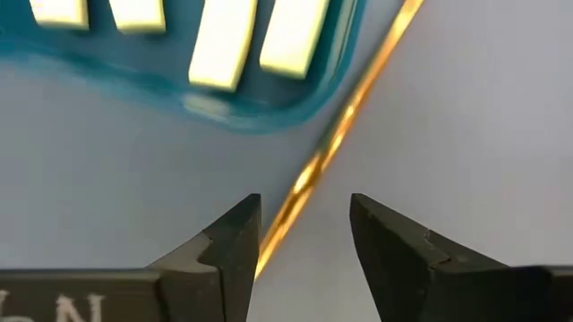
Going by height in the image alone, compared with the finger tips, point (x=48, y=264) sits lower.
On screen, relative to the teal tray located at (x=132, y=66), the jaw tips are lower.
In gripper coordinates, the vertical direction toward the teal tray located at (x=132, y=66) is up.
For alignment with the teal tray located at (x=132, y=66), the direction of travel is left.
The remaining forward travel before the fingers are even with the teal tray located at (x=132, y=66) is 1.9 in.
